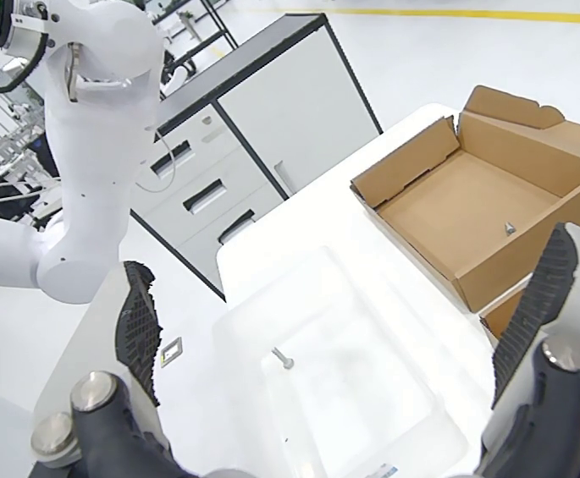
Pixel (85, 202) from pixel (334, 316), distance (centimetres)?

about 35.1 cm

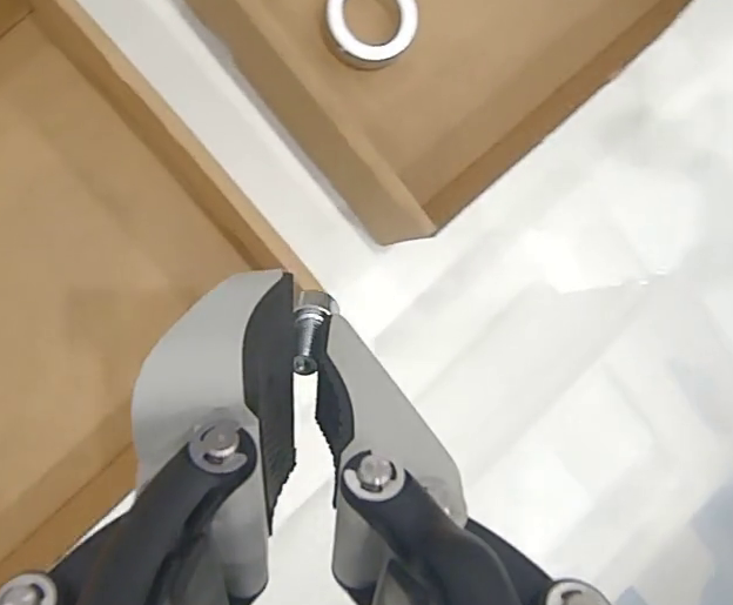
Pixel (563, 309) from the small silver bolt at (309, 341), distance (centimetres)?

about 28.9 cm

